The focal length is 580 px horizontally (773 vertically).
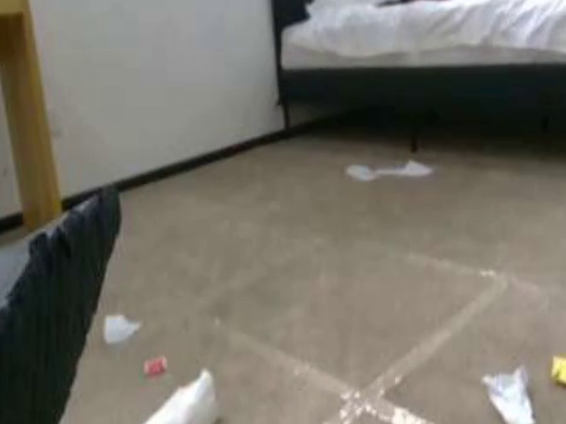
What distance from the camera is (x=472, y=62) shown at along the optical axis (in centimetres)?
249.9

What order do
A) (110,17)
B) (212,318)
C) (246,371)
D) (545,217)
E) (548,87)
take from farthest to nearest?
1. (110,17)
2. (548,87)
3. (545,217)
4. (212,318)
5. (246,371)

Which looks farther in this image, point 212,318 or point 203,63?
point 203,63

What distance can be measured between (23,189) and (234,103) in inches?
47.74

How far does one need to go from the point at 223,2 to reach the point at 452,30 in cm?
127.3

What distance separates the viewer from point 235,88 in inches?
128.34

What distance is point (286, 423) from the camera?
1095mm

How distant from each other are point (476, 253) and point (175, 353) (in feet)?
2.870

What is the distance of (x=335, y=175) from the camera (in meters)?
2.635

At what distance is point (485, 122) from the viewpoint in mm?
3103

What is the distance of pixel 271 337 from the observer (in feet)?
4.591

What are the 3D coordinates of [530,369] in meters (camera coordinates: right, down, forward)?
(0.496, 0.236, 1.122)

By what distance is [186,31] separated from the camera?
3036 mm

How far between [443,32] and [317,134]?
1.079m

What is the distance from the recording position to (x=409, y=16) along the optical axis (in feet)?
9.059

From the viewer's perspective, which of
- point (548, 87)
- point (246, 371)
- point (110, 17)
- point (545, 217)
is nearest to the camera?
point (246, 371)

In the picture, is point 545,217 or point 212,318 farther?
point 545,217

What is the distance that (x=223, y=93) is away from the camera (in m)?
3.207

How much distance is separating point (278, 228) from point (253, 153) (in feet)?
3.997

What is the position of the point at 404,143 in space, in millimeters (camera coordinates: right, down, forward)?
(642, -274, 3001)

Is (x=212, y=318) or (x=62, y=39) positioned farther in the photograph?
(x=62, y=39)

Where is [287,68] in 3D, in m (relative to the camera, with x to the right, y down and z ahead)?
(0.035, -0.637, 3.389)

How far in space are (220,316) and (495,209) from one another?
1003mm
